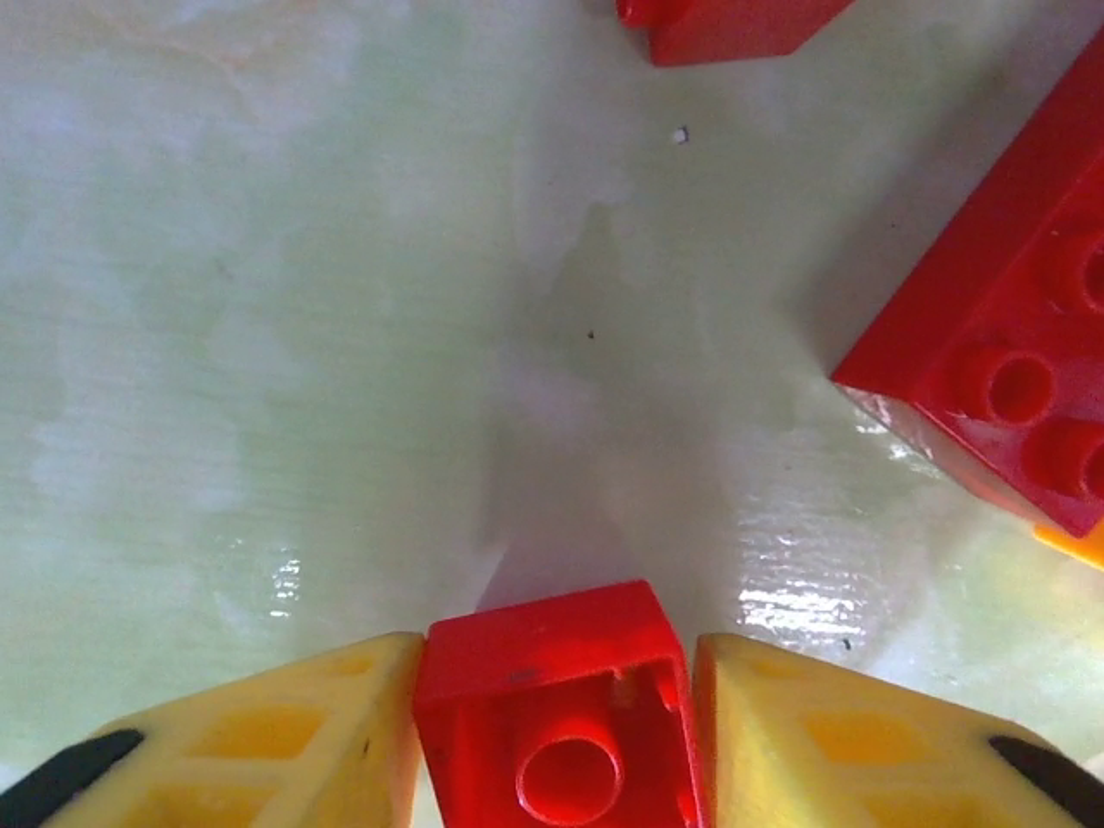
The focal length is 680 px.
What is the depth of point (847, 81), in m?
0.090
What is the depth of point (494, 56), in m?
0.087
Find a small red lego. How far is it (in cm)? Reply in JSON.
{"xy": [559, 699], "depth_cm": 8.1}
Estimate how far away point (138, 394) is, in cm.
9.0
